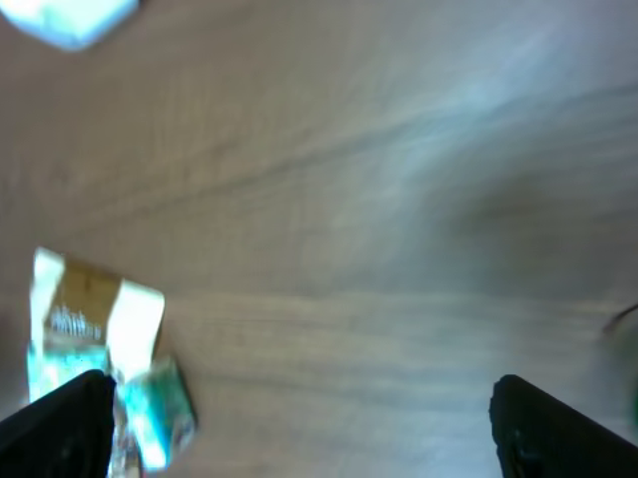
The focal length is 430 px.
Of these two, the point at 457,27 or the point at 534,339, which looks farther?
the point at 534,339

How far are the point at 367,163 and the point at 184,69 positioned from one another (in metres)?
0.162

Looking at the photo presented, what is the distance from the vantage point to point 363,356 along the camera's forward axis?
320 mm

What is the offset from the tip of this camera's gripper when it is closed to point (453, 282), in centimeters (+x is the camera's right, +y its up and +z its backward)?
(9.0, 0.6, -19.0)

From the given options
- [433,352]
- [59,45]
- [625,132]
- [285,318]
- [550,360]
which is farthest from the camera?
[59,45]

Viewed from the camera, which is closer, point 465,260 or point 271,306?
point 465,260

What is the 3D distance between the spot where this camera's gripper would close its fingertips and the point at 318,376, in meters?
0.255

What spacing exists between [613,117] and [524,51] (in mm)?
60

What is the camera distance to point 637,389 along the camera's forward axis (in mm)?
257

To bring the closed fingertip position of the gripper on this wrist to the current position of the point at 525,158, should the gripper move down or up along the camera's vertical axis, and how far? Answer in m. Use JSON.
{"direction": "up", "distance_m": 0.082}

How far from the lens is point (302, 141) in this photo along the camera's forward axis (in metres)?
0.303

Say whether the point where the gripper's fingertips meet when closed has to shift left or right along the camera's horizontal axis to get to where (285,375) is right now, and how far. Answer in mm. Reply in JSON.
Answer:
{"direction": "left", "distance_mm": 26}

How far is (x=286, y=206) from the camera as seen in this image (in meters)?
0.318

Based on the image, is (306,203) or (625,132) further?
(306,203)

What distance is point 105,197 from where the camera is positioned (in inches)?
15.10

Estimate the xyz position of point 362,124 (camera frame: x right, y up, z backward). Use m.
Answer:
(0.028, 0.076, -0.285)

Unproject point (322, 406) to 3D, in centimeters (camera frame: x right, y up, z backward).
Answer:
(0.2, -13.4, -34.3)

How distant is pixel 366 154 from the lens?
28.9 centimetres

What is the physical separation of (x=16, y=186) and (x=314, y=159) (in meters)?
0.326

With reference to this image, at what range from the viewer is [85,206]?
1.297 ft

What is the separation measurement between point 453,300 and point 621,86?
15.3 cm

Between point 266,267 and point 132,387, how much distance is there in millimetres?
149

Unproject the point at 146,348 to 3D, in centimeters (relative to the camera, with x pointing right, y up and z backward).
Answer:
(-15.7, -10.0, -39.0)

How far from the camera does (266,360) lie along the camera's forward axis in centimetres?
35.4

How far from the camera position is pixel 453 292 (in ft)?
0.939

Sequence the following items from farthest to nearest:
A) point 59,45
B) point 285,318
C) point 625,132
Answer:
1. point 59,45
2. point 285,318
3. point 625,132
